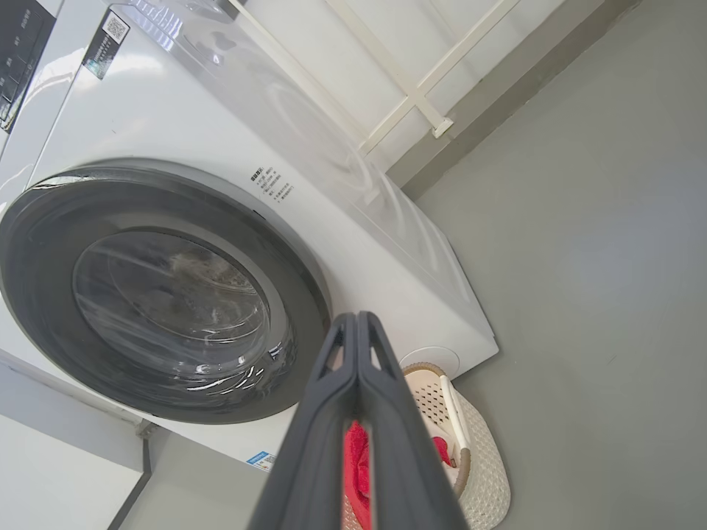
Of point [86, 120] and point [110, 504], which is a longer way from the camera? point [110, 504]
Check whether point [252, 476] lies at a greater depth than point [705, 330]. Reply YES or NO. YES
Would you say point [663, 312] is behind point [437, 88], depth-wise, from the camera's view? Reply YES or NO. NO
